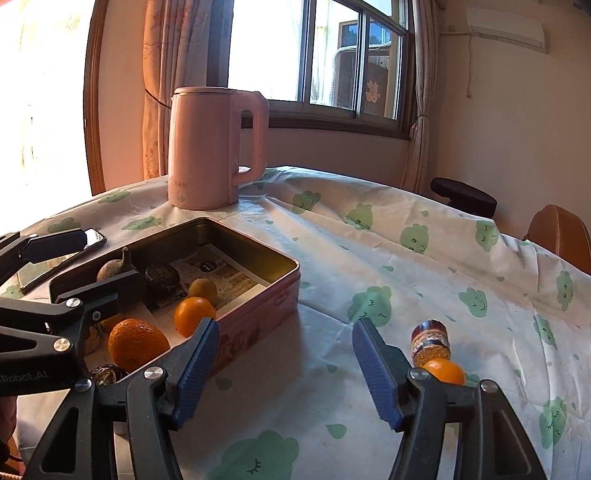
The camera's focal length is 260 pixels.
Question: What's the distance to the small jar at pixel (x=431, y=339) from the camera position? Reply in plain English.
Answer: It's about 0.169 meters away.

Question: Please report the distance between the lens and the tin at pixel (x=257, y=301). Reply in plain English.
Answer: Looks like 0.178 meters.

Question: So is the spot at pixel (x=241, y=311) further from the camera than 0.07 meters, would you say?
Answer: yes

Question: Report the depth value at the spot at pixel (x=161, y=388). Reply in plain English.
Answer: It's about 0.064 meters away.

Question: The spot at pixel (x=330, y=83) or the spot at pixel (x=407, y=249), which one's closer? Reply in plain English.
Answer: That's the spot at pixel (x=407, y=249).

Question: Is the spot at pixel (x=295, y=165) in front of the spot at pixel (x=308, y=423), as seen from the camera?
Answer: no

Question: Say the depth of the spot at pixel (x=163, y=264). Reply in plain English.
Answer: 0.234 meters or so.

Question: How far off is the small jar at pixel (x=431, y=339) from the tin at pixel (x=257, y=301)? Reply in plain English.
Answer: That's roughly 0.137 meters.

